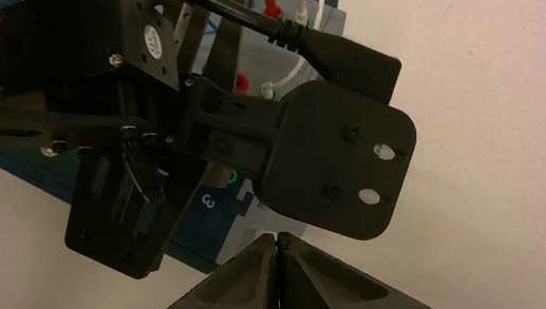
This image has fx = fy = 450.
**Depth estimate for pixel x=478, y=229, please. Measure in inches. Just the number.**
14.9

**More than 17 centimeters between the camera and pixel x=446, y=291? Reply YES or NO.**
YES

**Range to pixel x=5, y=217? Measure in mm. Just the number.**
412

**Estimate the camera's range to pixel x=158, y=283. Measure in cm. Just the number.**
39.1

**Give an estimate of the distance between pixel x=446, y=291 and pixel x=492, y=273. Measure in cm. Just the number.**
4.0

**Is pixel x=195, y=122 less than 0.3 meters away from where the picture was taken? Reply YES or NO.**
YES

